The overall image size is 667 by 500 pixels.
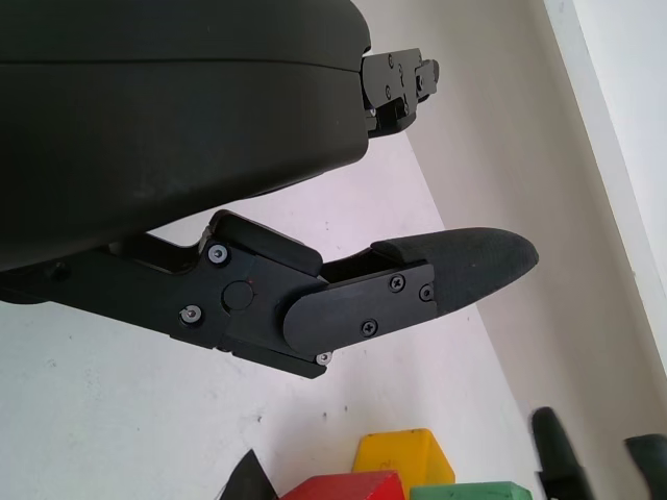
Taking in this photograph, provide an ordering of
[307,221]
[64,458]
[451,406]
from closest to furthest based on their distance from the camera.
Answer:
[64,458], [307,221], [451,406]

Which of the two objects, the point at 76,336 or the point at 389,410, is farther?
the point at 389,410

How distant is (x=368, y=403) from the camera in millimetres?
303

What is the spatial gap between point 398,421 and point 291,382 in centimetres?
14.5

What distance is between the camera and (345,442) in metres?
0.264

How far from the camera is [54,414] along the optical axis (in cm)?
12.3

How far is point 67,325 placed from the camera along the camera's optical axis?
13.3 centimetres

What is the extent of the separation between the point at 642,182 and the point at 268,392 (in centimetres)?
56.8

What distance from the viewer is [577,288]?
2.141 ft

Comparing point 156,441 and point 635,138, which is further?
point 635,138

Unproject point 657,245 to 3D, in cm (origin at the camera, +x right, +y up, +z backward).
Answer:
(44.4, 0.2, -55.4)

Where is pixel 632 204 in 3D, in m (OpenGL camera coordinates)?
(0.404, 0.057, -0.548)

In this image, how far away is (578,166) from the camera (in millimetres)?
590

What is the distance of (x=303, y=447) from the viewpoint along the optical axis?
0.743 feet

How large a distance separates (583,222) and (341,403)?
1.729 ft

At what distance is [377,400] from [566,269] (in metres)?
0.480

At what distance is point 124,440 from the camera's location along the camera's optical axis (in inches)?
5.50

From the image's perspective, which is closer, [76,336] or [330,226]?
[76,336]

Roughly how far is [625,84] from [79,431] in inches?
25.11

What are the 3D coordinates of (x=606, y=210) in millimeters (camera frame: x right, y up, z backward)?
(405, 53, -602)

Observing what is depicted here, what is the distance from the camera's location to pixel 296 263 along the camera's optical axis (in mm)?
82

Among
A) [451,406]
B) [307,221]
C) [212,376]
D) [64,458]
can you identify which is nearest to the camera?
[64,458]

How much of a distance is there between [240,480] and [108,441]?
0.069 meters
